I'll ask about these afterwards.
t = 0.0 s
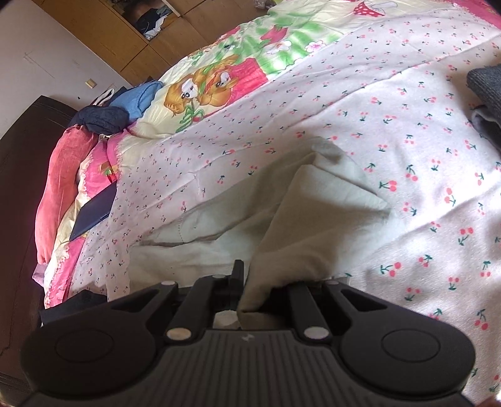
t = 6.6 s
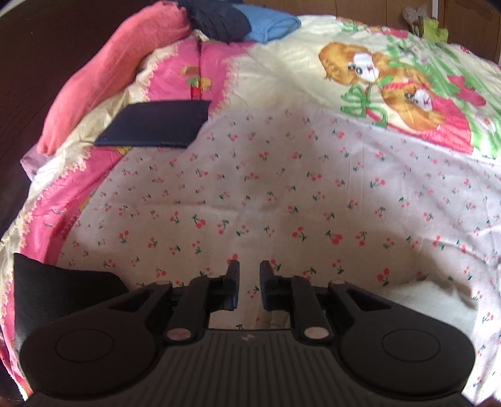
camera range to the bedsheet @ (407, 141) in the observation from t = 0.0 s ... 19 centimeters
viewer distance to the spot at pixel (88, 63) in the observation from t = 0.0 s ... 140 centimeters
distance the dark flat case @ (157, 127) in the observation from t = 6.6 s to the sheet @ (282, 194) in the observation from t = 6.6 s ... 31 centimeters
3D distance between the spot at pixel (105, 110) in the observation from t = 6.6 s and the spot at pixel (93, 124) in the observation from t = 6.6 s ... 5 centimeters
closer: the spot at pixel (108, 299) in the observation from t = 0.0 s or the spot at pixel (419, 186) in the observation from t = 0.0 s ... The spot at pixel (419, 186) in the observation from t = 0.0 s
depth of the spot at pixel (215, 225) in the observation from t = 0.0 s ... 24 centimeters
